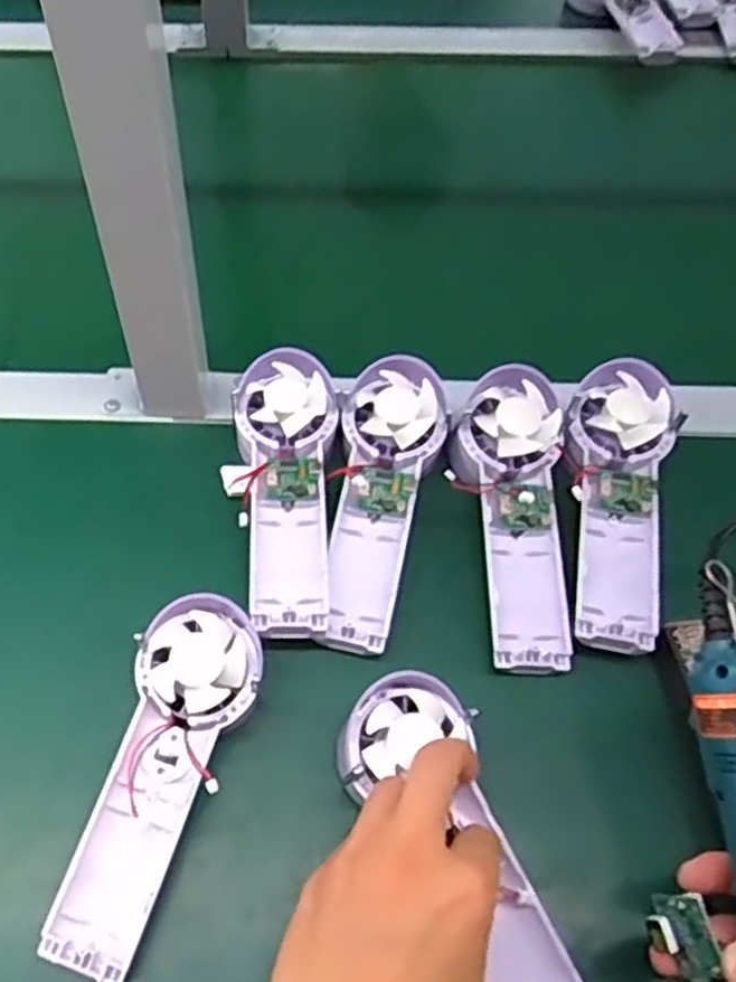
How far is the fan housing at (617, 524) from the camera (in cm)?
47.3
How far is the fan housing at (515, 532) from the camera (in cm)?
47.7
